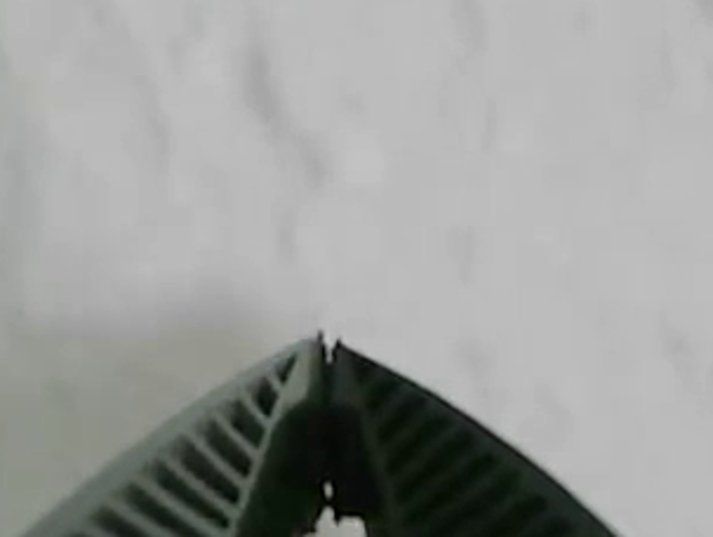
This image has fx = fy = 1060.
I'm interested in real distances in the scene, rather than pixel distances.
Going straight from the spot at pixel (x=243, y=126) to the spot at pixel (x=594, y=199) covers 2.1 inches.
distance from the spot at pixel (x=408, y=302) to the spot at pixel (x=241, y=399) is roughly 1.5 inches
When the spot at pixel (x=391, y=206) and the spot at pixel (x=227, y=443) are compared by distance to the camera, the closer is the spot at pixel (x=227, y=443).
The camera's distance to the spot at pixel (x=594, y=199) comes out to 5.8 inches.
